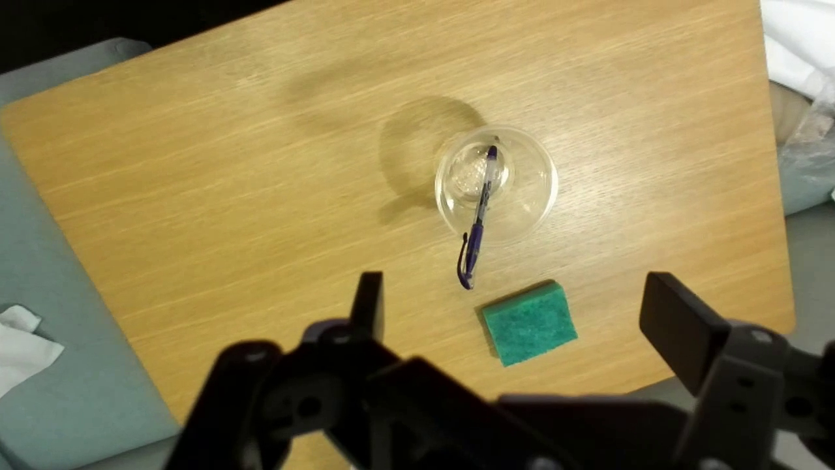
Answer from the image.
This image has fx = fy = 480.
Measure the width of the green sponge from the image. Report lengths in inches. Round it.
3 inches
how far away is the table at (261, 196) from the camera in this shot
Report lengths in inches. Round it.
16 inches
